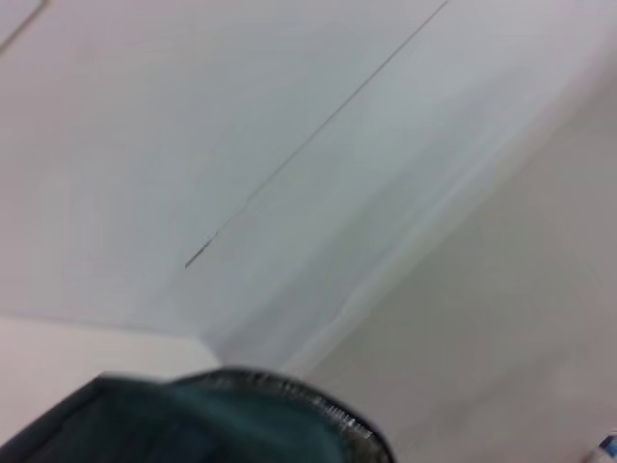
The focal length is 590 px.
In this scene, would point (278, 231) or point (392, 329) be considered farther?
point (392, 329)

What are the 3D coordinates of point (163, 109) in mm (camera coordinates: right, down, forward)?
(-110, -99, 468)

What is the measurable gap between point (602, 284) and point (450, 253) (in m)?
0.368

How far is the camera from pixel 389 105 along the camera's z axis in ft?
2.391

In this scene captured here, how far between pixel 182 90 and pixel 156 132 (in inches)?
1.70

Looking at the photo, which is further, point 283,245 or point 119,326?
point 283,245

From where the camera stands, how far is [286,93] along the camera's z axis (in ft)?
1.843

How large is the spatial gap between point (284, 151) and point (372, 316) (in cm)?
94.9

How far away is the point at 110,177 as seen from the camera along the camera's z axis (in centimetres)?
48.8

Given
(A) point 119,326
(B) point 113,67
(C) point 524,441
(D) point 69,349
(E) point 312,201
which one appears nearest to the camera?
(B) point 113,67

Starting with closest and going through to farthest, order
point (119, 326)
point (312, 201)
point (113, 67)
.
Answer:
point (113, 67)
point (119, 326)
point (312, 201)

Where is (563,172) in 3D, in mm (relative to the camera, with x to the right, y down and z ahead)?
(659, -157, 1498)

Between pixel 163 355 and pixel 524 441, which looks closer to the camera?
pixel 163 355

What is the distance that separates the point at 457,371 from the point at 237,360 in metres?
0.658

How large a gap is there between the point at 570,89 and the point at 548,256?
1.407 feet

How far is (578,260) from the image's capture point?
1475 mm

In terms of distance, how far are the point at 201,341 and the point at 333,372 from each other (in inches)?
28.46

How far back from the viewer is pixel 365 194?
89.9cm

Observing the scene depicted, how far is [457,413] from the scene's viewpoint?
146.5 cm

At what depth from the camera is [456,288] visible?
150.3 centimetres

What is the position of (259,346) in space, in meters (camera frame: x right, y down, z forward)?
(-0.080, 0.212, 1.106)

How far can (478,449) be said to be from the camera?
1.451 meters

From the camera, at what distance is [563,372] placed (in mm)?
1452
